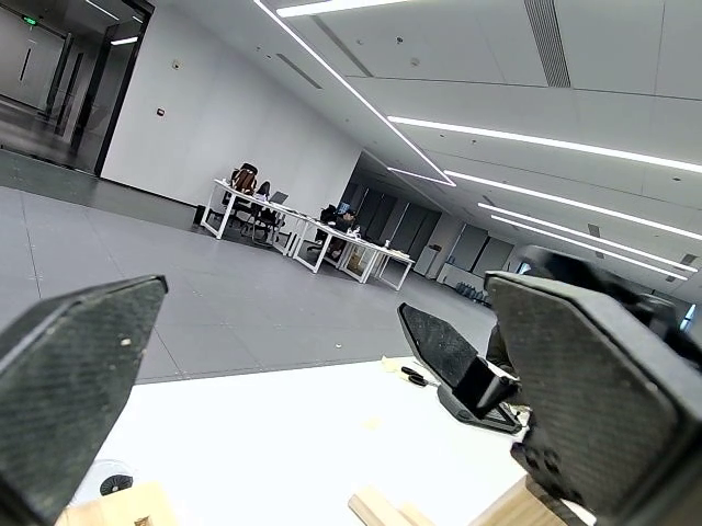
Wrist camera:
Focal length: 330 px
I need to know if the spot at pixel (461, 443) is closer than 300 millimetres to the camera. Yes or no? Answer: no
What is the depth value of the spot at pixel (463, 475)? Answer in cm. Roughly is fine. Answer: 54 centimetres
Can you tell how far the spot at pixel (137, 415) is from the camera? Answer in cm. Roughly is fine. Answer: 38 centimetres
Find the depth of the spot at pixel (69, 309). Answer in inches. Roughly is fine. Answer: 2 inches
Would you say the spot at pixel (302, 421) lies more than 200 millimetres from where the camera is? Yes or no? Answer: yes
